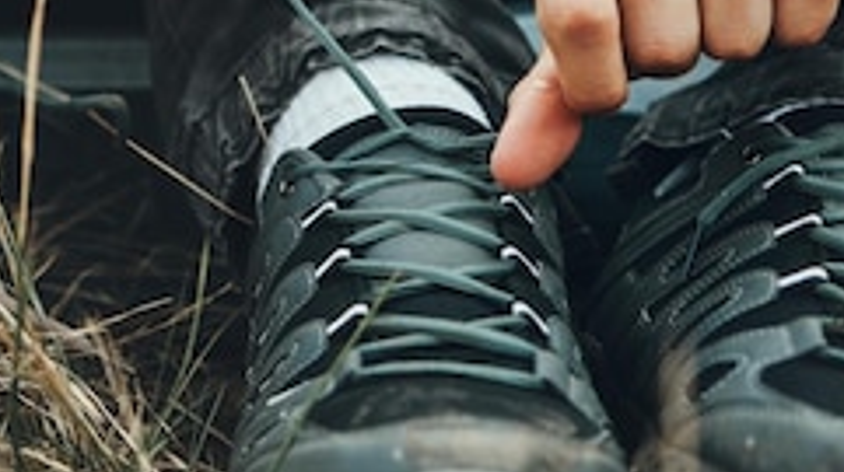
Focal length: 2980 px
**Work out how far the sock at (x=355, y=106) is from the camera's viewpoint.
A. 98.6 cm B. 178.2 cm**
A

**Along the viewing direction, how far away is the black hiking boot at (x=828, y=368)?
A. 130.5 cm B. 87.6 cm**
B

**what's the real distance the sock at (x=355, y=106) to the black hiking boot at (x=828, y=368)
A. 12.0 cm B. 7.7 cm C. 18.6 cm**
C

